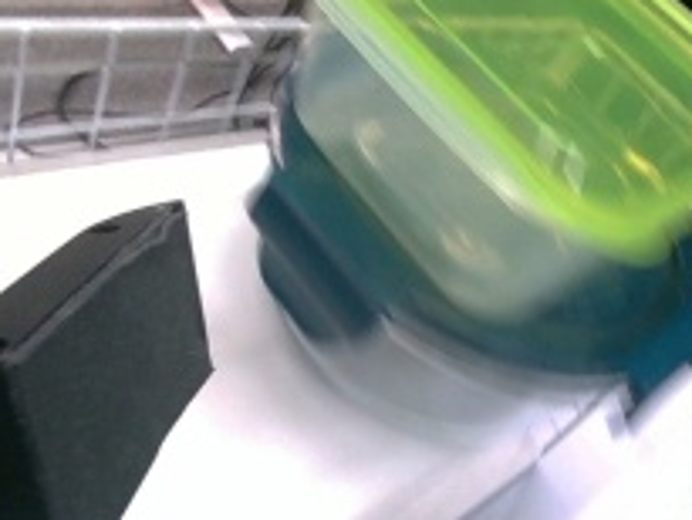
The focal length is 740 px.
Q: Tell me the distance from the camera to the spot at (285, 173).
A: 192 millimeters.
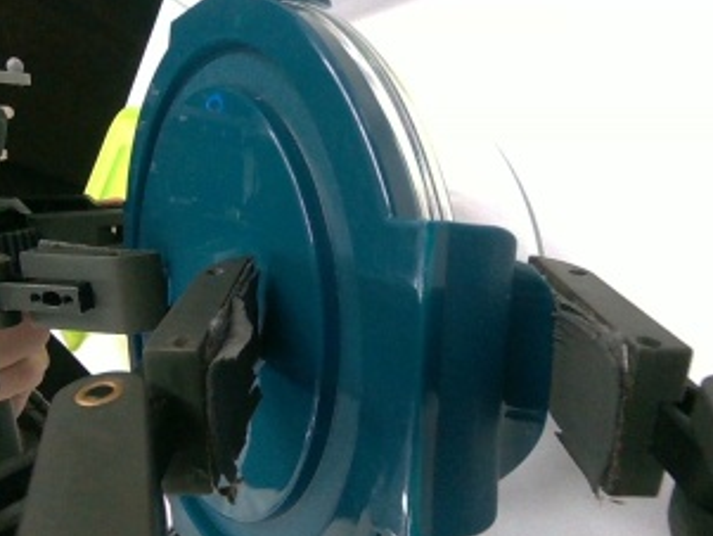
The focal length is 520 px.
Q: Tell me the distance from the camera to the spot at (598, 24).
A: 168 millimeters.
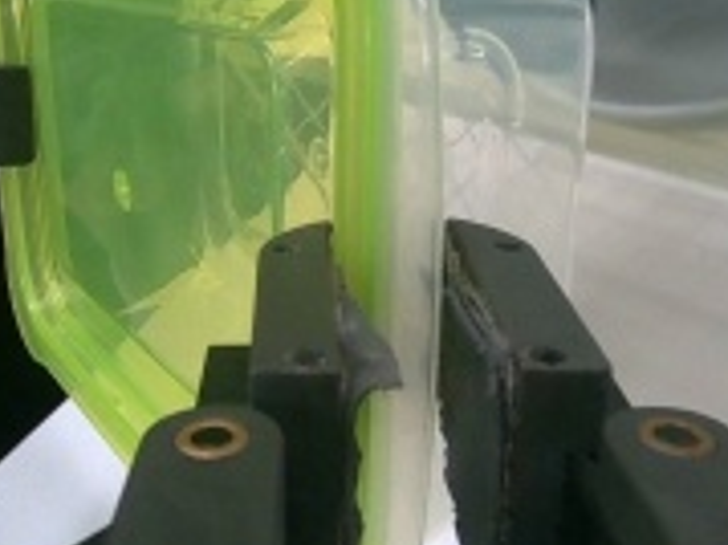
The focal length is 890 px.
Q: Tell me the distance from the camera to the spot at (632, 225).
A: 456 millimeters.
